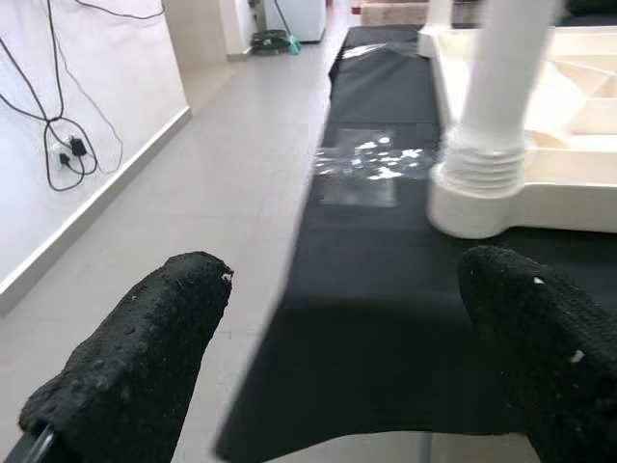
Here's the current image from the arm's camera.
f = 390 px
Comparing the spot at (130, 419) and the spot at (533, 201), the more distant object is the spot at (533, 201).
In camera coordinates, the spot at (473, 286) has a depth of 3.7 in.
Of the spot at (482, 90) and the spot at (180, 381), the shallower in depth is the spot at (180, 381).
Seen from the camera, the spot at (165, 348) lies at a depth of 2.7 in.
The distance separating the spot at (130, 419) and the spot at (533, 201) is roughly 11.2 in.
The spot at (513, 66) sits 8.5 in from the camera.
